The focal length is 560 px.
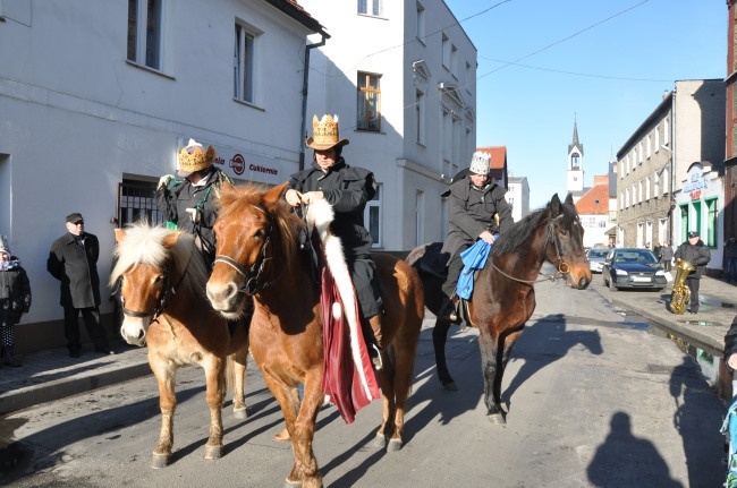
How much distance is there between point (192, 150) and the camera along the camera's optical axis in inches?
201

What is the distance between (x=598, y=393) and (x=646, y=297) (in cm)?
1428

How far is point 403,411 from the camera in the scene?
16.3 ft

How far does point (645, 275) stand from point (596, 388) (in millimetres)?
15703

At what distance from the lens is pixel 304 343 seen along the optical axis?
3486 mm

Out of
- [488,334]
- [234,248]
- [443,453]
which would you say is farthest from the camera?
[488,334]

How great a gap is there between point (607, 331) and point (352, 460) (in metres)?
8.71

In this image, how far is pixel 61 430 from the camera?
5.22 meters

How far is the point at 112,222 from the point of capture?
31.3ft

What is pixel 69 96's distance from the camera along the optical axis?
344 inches

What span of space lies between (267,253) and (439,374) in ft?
14.0

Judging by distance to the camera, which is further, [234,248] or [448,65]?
[448,65]

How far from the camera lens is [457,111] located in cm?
2877

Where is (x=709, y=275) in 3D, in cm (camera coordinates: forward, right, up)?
(2688, 1641, -153)

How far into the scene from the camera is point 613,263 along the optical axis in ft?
72.0

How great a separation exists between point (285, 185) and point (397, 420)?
255cm

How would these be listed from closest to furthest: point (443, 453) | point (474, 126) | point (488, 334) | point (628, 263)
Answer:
point (443, 453)
point (488, 334)
point (628, 263)
point (474, 126)

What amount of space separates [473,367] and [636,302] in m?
11.3

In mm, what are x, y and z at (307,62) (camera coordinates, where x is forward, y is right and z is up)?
(15375, -1672, 5000)

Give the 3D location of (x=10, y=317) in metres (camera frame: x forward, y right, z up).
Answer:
(7.09, -4.55, -0.94)

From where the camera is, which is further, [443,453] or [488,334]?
[488,334]

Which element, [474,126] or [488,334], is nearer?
[488,334]

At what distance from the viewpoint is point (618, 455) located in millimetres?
4570
